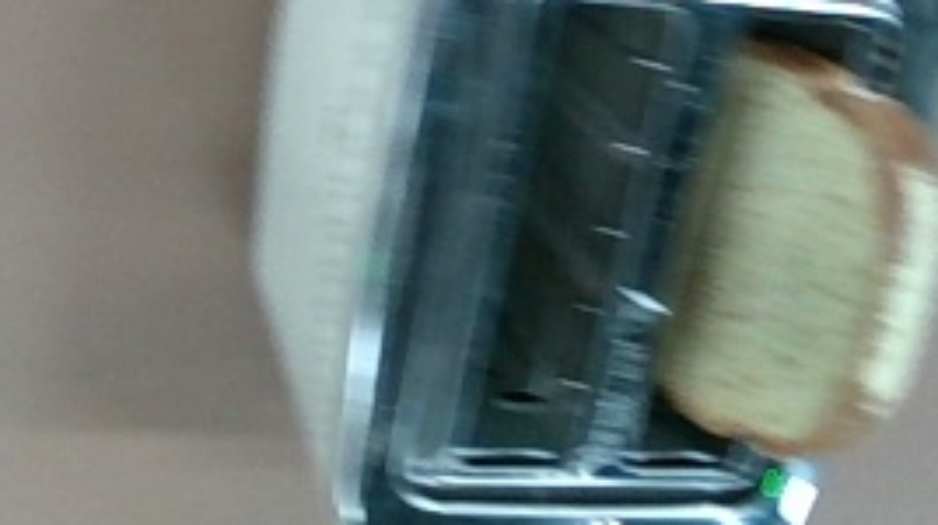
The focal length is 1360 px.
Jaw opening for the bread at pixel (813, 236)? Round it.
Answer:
~6 cm.
